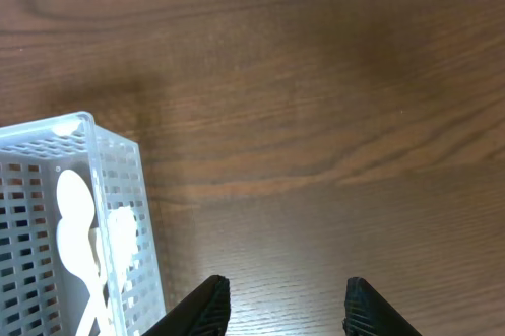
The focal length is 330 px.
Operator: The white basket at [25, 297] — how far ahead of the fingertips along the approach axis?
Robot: 15.3cm
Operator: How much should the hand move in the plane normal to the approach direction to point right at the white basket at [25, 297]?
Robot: left by 23.8cm and down by 15.0cm
